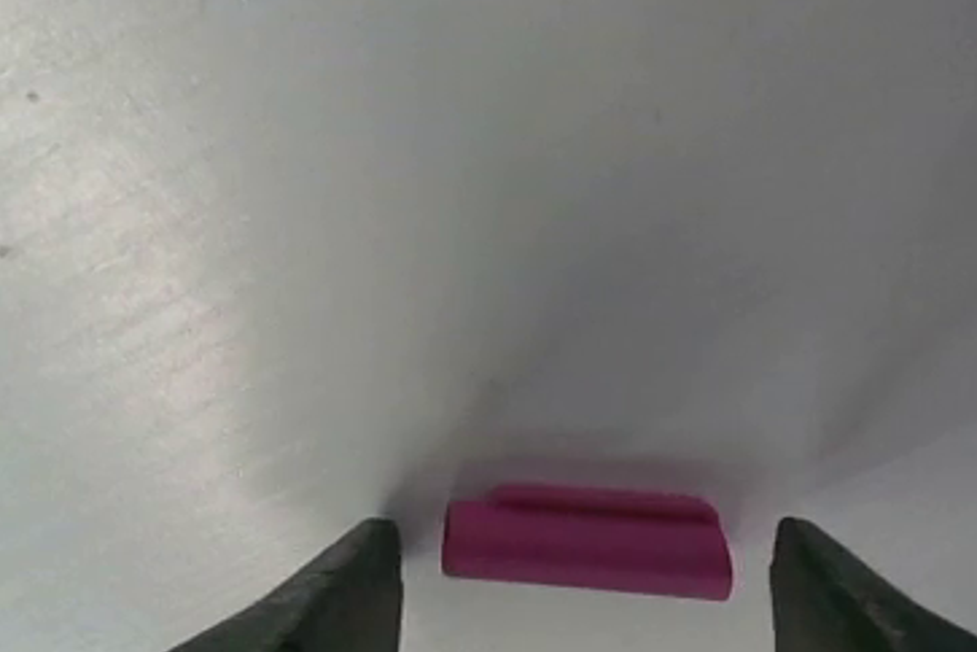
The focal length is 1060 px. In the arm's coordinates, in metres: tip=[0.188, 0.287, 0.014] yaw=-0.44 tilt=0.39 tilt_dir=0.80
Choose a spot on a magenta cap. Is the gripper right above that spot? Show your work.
Magenta cap: at (588, 542)
Spot straight below the gripper: (584, 533)
Offset right in the image ~ 0.000 m
Offset up in the image ~ 0.000 m
Image right, in the arm's axes = (cos(yaw), sin(yaw)) = (cos(-0.44), sin(-0.44)) = (0.905, -0.426)
Image up, in the arm's axes = (-sin(yaw), cos(yaw)) = (0.426, 0.905)
Move = offset right * image right + offset up * image up = 0.000 * (0.905, -0.426) + 0.000 * (0.426, 0.905) = (0.000, 0.000) m
Target = tip + move = (0.188, 0.287) + (0.000, 0.000) = (0.188, 0.287) m
Distance to move = sqrt(0.000**2 + 0.000**2) = 0.000 m
Lined up (within 0.02 m)? 0.000 < 0.02, so yes
